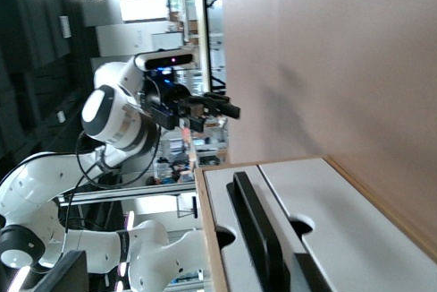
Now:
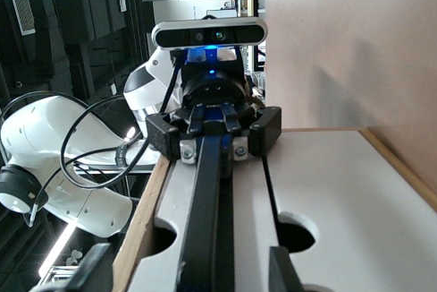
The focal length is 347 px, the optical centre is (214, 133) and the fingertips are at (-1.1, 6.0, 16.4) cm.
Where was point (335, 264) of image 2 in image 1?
[327, 240]
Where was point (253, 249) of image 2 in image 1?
[282, 236]
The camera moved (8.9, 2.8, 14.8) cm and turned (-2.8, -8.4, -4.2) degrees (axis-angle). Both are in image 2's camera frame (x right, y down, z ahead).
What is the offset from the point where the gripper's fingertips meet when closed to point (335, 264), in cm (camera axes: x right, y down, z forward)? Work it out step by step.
Same point in image 1: (327, 240)
Lens distortion: small
Without the rotation = (327, 240) rotated by (2.8, 8.4, 4.2) degrees = (376, 238)
Disparity in x = 376 - 335 = 41 px
Pixels from centre = 376 - 214 = 162 px
Depth = (focal length * move right - pixels from centre * move ahead) / disparity = (347 * 8.9 - 162 * 14.8) / 41 = (3088.3 - 2397.6) / 41 = 690.7 / 41 = 16.8 cm
Right of the camera = (x - centre x) * depth / focal length = (335 - 214) * 16.8 / 347 = 5.9 cm
Down from the camera = (y - centre y) * depth / focal length = (264 - 133) * 16.8 / 347 = 6.3 cm
Offset = (right, down, depth) - fingertips = (5.9, 6.3, 16.8) - (-1.1, 6.0, 16.4) = (7.0, 0.3, 0.4) cm
If I closed now, would that point be between the fingertips? no
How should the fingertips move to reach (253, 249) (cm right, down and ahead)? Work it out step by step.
Same point in image 1: (282, 236)
Lens distortion: small
Without the rotation = (282, 236) rotated by (2.8, 8.4, 4.2) degrees = (328, 228)
Disparity in x = 328 - 253 = 75 px
Pixels from centre = 328 - 214 = 114 px
Depth = (focal length * move right - pixels from centre * move ahead) / disparity = (347 * 8.9 - 114 * 14.8) / 75 = (3088.3 - 1687.2) / 75 = 1401.1 / 75 = 18.7 cm
Right of the camera = (x - centre x) * depth / focal length = (253 - 214) * 18.7 / 347 = 2.1 cm
Down from the camera = (y - centre y) * depth / focal length = (249 - 133) * 18.7 / 347 = 6.3 cm
Offset = (right, down, depth) - fingertips = (2.1, 6.3, 18.7) - (-1.1, 6.0, 16.4) = (3.2, 0.3, 2.3) cm
If I closed now, would that point be between the fingertips? no
